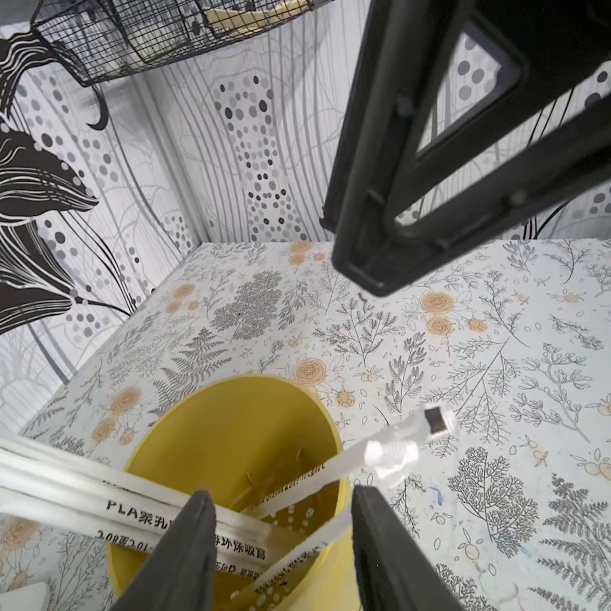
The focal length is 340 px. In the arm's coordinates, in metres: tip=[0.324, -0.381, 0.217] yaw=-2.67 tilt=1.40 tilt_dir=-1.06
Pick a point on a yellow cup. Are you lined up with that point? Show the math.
Yellow cup: at (251, 431)
Going straight down, the gripper lands at: (316, 579)
Error right in the image: about -0.041 m
Error up in the image: about 0.091 m
Image right, in the arm's axes = (cos(yaw), sin(yaw)) = (cos(-2.67), sin(-2.67)) = (-0.891, -0.454)
Image up, in the arm's axes = (-sin(yaw), cos(yaw)) = (0.454, -0.891)
Move = error right * image right + error up * image up = -0.041 * (-0.891, -0.454) + 0.091 * (0.454, -0.891) = (0.078, -0.062) m
Goal = tip + move = (0.324, -0.381) + (0.078, -0.062) = (0.402, -0.443) m
Distance to move = sqrt(0.078^2 + (-0.062)^2) = 0.100 m
Lined up (within 0.02 m)? 0.100 >= 0.02, so no
